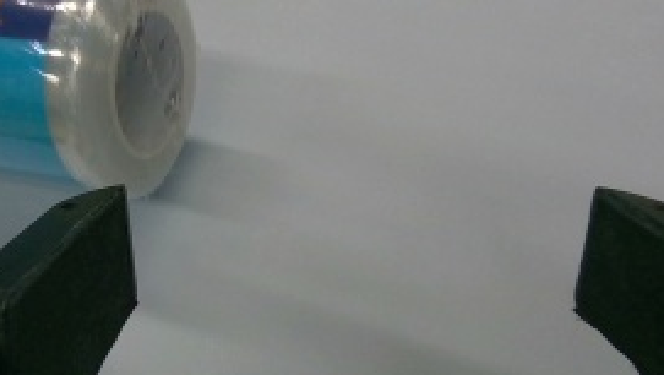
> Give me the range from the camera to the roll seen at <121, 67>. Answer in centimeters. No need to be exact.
12 cm or so.
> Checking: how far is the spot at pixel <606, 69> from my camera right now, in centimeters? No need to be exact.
The spot at pixel <606, 69> sits about 20 cm away.
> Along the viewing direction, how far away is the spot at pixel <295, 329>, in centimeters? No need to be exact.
About 14 cm from the camera.
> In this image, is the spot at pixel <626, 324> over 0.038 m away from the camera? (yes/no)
yes
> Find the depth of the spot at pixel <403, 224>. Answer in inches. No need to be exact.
About 6 in from the camera.
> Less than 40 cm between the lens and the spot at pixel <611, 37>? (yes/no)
yes
